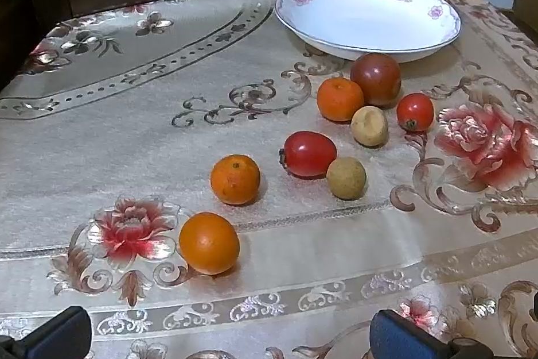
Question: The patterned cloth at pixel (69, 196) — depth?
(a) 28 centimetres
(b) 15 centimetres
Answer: (a) 28 centimetres

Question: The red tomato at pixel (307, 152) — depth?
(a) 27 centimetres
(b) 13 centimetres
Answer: (a) 27 centimetres

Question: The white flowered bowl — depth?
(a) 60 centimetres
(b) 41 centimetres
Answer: (b) 41 centimetres

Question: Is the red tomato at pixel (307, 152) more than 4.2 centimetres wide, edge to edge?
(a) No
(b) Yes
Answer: (a) No

